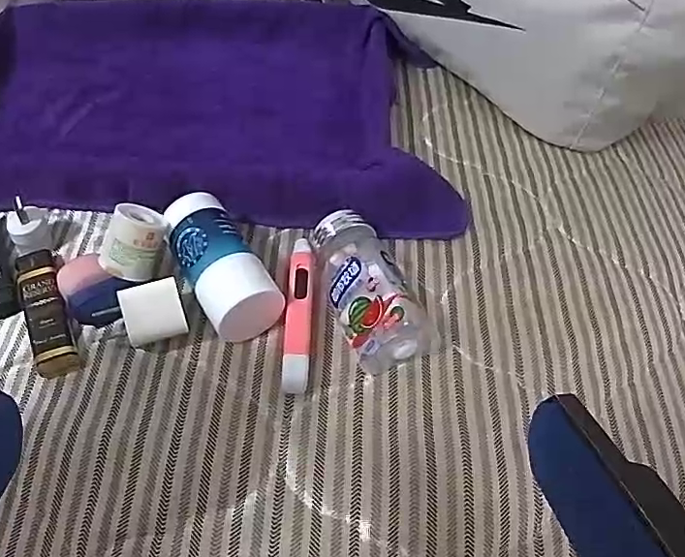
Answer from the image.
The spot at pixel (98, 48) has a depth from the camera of 43.4 centimeters.
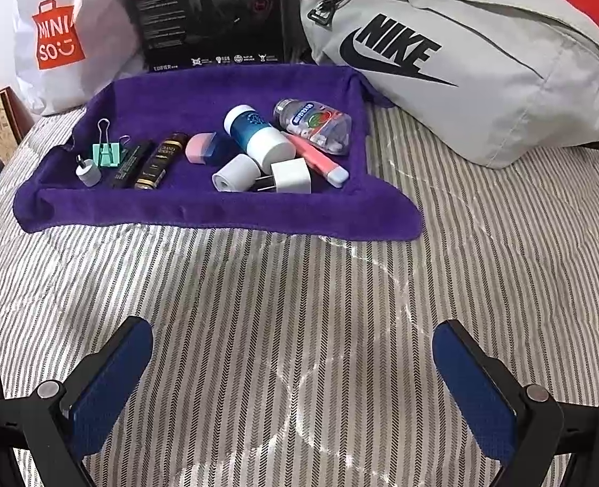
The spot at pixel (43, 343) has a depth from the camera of 21.2 centimeters.
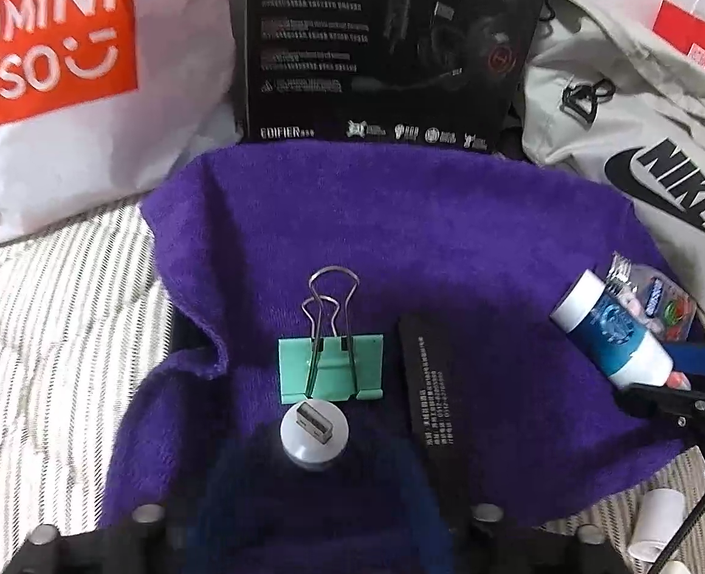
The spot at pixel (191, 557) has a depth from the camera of 5.9 centimeters.
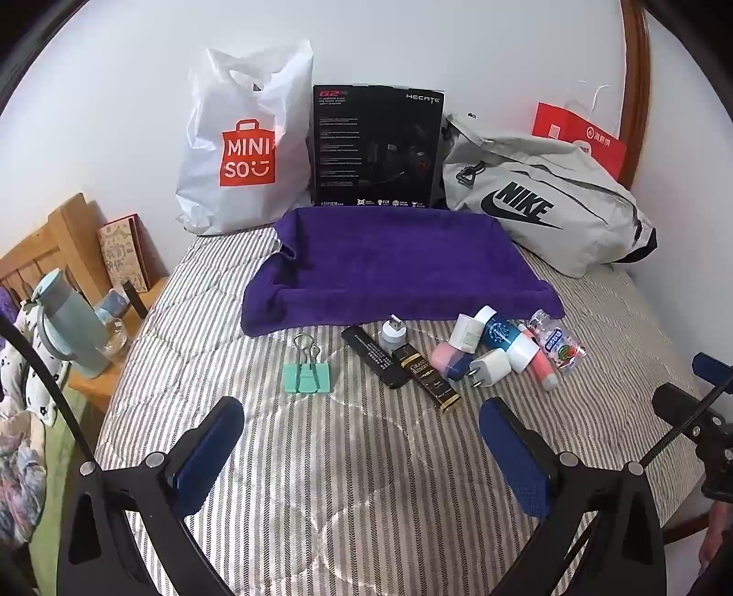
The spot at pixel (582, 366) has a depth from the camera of 26.0 centimeters.
